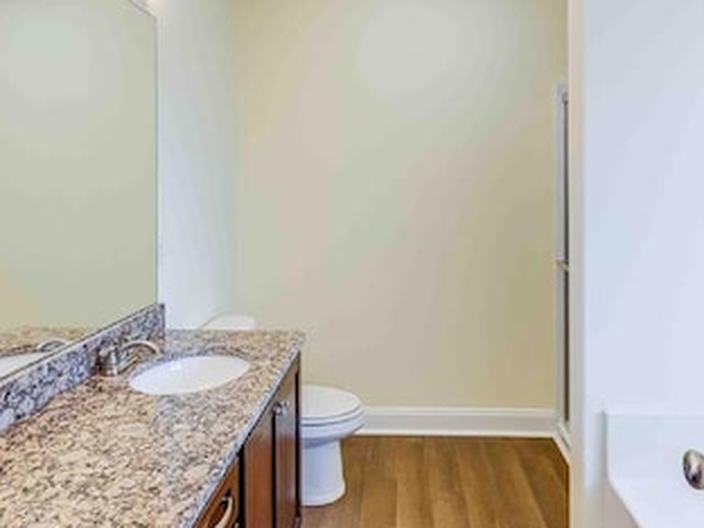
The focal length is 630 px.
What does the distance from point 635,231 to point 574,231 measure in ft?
0.61

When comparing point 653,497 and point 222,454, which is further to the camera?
point 653,497

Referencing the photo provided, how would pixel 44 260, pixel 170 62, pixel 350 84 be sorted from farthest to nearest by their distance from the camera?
pixel 350 84 → pixel 170 62 → pixel 44 260

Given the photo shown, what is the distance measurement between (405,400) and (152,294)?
5.55 ft

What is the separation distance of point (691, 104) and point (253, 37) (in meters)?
2.27

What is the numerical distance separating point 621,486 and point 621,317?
0.49 meters

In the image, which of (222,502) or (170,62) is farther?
(170,62)

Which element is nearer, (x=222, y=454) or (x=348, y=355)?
(x=222, y=454)

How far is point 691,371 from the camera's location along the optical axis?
196 centimetres

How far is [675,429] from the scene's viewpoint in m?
1.92

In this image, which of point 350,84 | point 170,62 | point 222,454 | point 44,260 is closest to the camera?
point 222,454

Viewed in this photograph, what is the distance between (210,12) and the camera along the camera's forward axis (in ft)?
9.51

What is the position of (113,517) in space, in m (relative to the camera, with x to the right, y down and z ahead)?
(-0.38, 0.40, 1.10)

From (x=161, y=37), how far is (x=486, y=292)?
2071mm

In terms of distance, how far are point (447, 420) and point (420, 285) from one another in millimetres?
743

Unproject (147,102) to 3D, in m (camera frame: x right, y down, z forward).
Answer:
(-0.72, -0.58, 2.22)

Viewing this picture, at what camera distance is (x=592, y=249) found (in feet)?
6.31

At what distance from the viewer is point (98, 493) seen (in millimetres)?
1188

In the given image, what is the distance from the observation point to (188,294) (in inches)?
107

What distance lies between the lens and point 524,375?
136 inches

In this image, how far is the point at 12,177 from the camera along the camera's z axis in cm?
163

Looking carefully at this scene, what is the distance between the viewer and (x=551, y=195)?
3.30m

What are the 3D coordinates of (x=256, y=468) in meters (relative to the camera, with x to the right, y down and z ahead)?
(-0.25, 0.53, 1.78)
